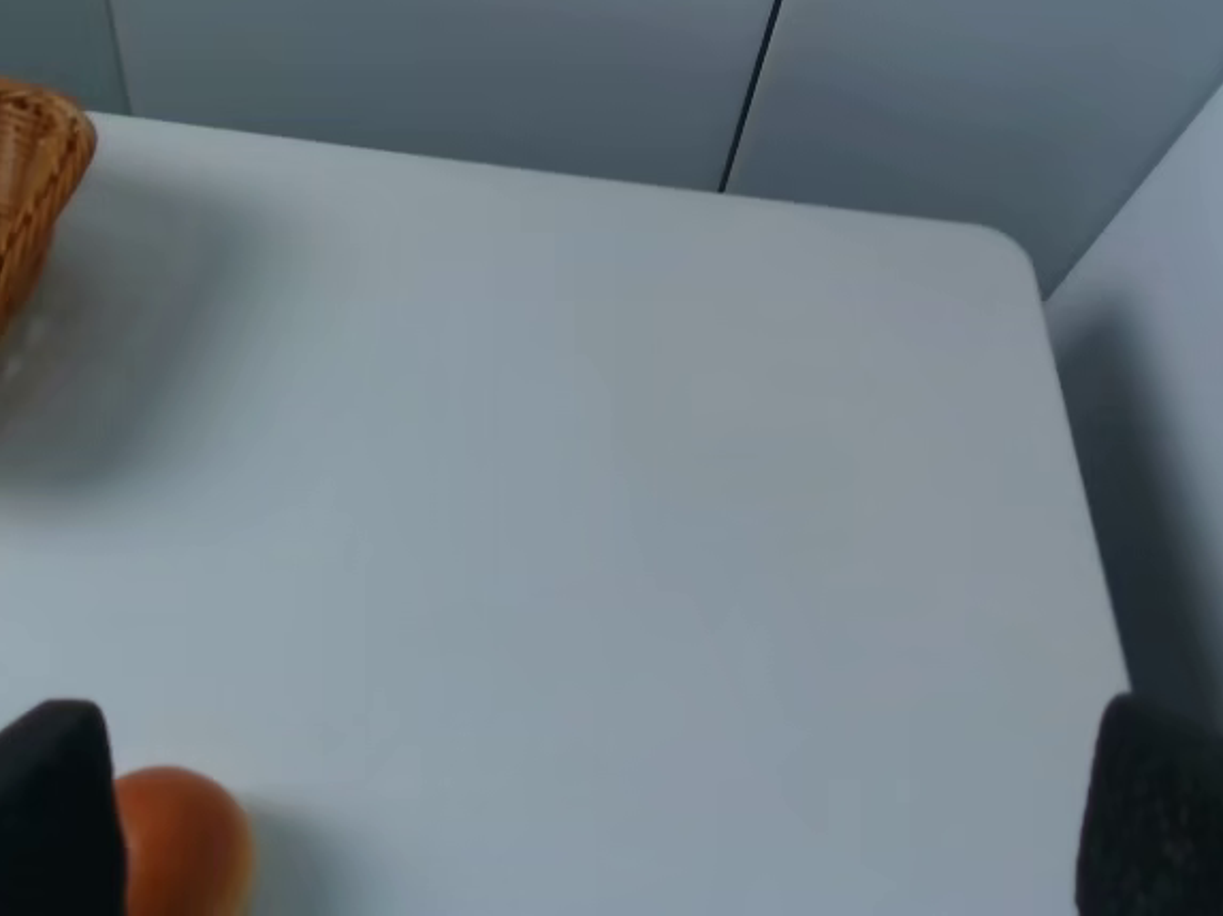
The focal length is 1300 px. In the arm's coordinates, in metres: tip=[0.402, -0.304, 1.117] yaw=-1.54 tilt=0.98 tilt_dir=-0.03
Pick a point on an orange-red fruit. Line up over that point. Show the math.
Orange-red fruit: pixel (182, 842)
Spot straight below the gripper: below the image
Gap right in the image ≈ -0.085 m
Gap up in the image ≈ 0.075 m
Image right, in the arm's axes = (cos(yaw), sin(yaw)) = (cos(-1.54), sin(-1.54)) = (0.031, -1.000)
Image up, in the arm's axes = (-sin(yaw), cos(yaw)) = (1.000, 0.031)
Move = gap right × image right + gap up × image up = -0.085 × (0.031, -1.000) + 0.075 × (1.000, 0.031) = (0.072, 0.087) m
Goal = tip + move = (0.402, -0.304) + (0.072, 0.087) = (0.474, -0.217) m
Distance to move = √(0.072² + 0.087²) = 0.113 m
Lined up before moving (within 0.02 m)? 0.113 ≥ 0.02, so no
